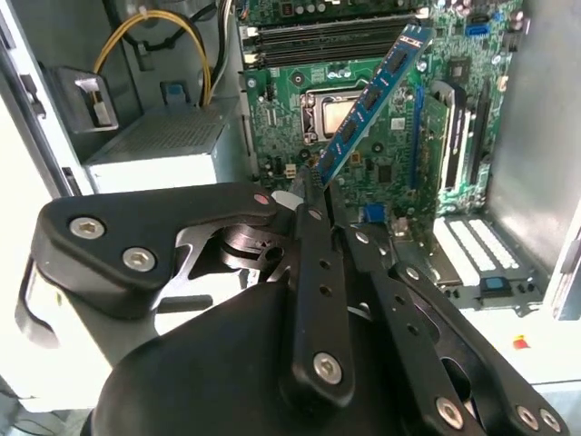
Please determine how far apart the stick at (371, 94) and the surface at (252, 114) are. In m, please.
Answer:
0.208 metres
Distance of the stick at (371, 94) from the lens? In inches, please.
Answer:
6.3 inches
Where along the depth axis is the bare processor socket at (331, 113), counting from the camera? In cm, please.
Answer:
34.3 centimetres
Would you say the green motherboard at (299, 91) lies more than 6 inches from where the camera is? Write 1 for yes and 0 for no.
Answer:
1
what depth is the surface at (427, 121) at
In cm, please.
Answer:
31.8 centimetres
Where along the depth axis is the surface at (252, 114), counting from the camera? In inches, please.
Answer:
13.8 inches
